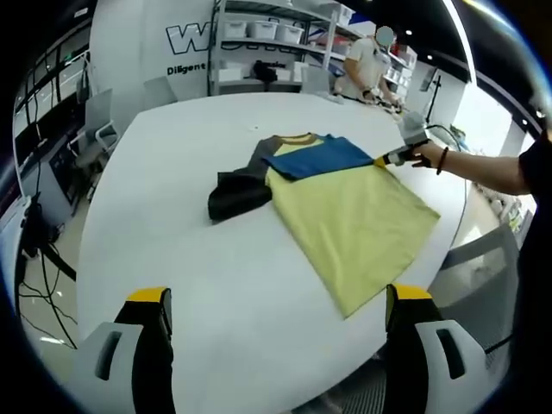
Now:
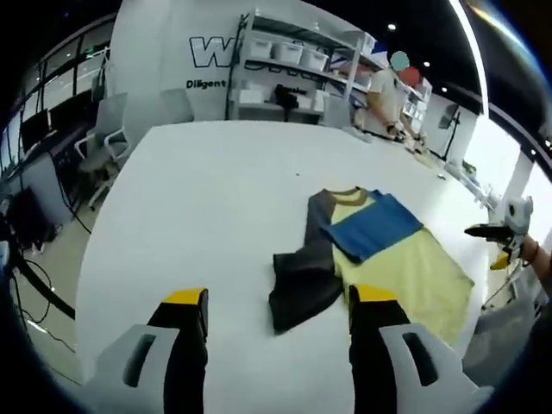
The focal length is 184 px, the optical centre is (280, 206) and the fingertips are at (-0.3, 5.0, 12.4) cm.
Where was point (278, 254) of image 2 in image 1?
[221, 172]
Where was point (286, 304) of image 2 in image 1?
[221, 199]
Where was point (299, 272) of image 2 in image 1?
[233, 179]
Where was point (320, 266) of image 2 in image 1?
[250, 175]
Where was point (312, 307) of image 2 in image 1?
[241, 202]
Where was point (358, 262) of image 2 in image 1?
[292, 180]
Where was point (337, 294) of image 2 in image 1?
[266, 198]
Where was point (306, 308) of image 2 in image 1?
[236, 202]
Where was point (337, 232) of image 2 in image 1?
[277, 160]
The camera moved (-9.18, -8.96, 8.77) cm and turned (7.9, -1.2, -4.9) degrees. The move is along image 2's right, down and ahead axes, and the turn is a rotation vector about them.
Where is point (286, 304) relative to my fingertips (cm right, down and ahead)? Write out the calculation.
Same point in image 1: (221, 199)
Lens distortion: too large to triangulate
Depth: about 18.3 cm
Right of the camera: about 0.7 cm
Down from the camera: about 10.8 cm
Offset = (right, down, depth) - fingertips = (0.7, 10.8, 18.3) - (-0.3, 5.0, 12.4) = (1.0, 5.8, 5.9) cm
Between the fingers? no
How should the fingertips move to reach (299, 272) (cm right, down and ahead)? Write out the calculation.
Same point in image 1: (233, 179)
Lens distortion: too large to triangulate
Depth: about 20.9 cm
Right of the camera: about 2.3 cm
Down from the camera: about 7.9 cm
Offset = (right, down, depth) - fingertips = (2.3, 7.9, 20.9) - (-0.3, 5.0, 12.4) = (2.6, 2.9, 8.5) cm
Between the fingers? no
